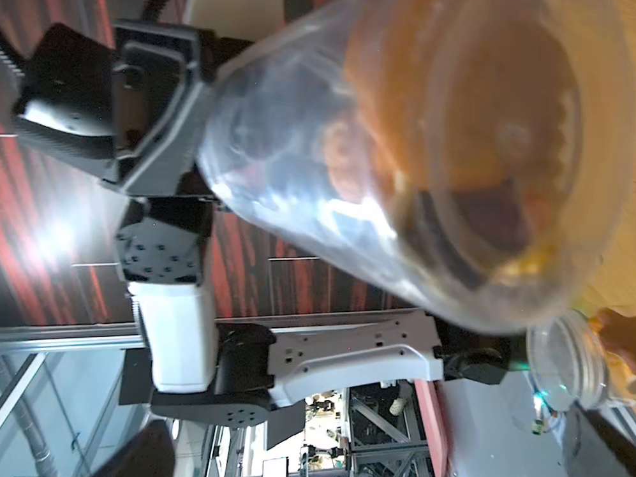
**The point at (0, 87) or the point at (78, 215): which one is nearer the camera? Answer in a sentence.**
Comparing the point at (0, 87) with the point at (78, 215), the nearer to the camera is the point at (0, 87).

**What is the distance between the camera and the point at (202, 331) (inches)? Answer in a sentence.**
The camera sees the point at (202, 331) at a depth of 15.9 inches.

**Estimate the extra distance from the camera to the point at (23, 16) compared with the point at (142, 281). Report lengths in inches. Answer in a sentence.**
In this image, the point at (23, 16) is behind the point at (142, 281) by roughly 10.5 inches.

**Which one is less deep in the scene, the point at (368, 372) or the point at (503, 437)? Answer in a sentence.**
Of the point at (368, 372) and the point at (503, 437), the shallower in depth is the point at (368, 372).

